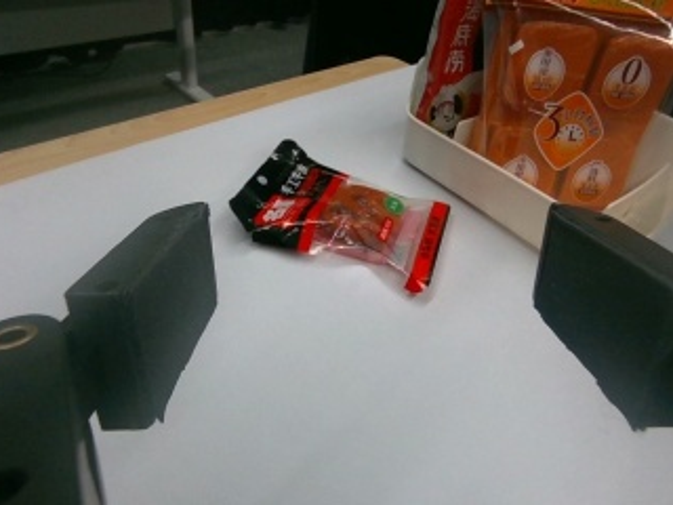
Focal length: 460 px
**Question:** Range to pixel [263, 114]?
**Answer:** 46.7 centimetres.

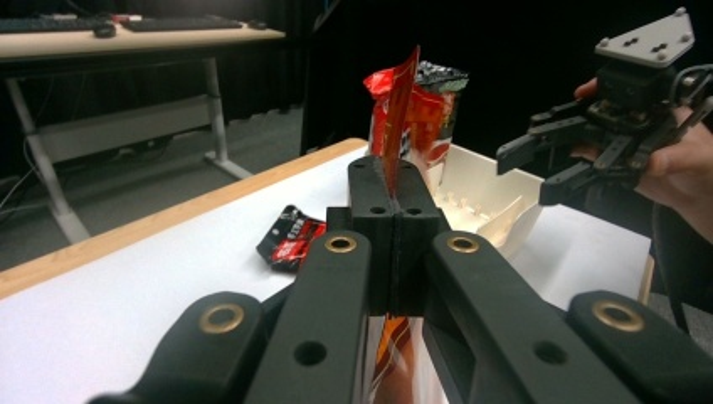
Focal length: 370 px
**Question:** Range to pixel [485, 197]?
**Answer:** 54.1 centimetres.

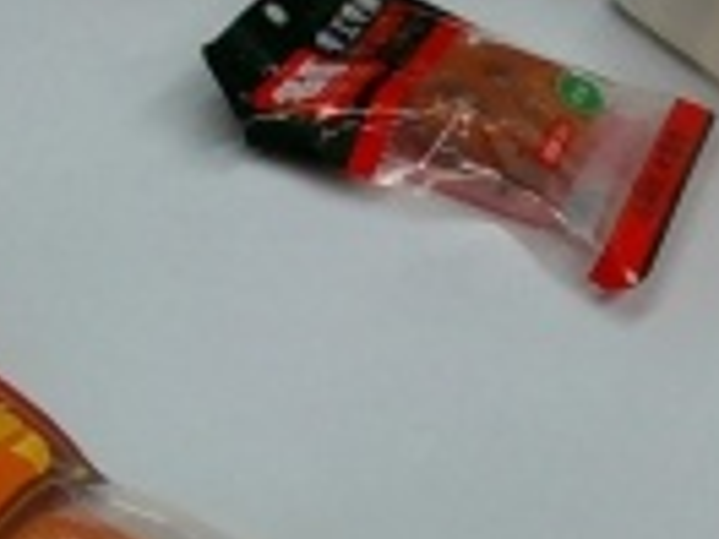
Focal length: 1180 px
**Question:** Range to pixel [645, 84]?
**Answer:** 43.9 centimetres.

